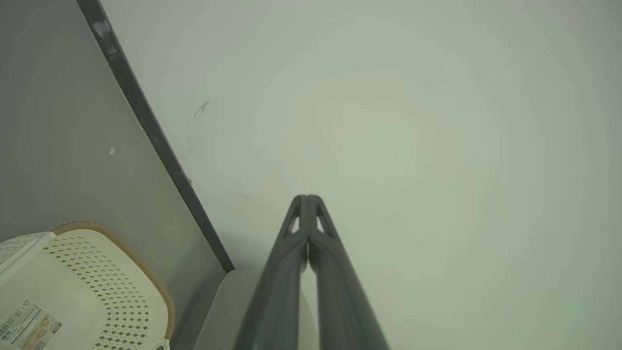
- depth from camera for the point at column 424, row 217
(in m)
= 0.630
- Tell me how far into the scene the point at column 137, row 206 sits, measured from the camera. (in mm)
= 530
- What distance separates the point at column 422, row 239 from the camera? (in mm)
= 674
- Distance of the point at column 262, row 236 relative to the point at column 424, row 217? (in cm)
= 47.9
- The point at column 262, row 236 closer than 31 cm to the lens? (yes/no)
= no
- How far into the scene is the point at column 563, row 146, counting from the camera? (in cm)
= 47.6
